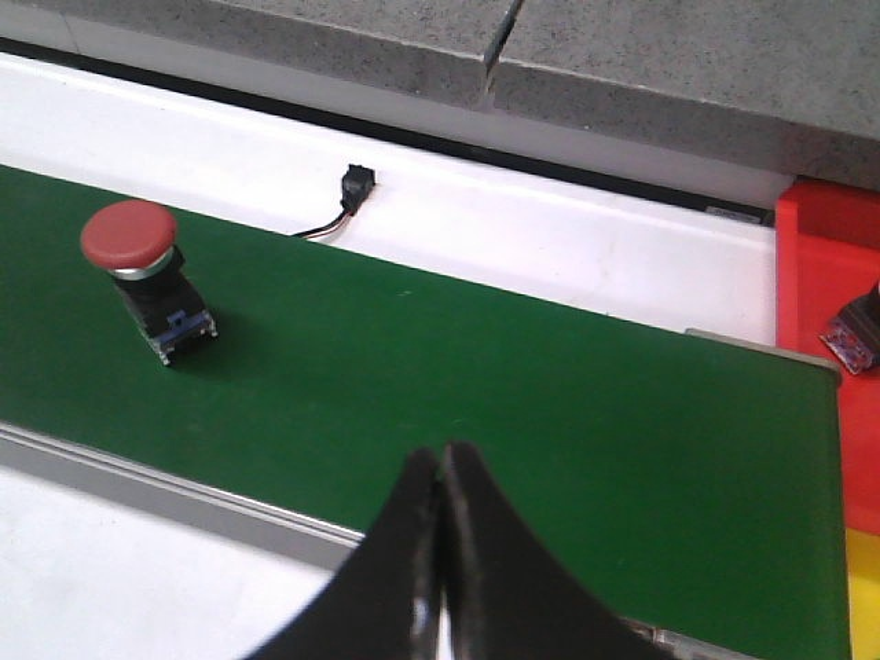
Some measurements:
horizontal and vertical end effector correction for the red button at <129, 233>: 127 mm left, 5 mm up
fingertip plane to the red button at <129, 233>: 169 mm
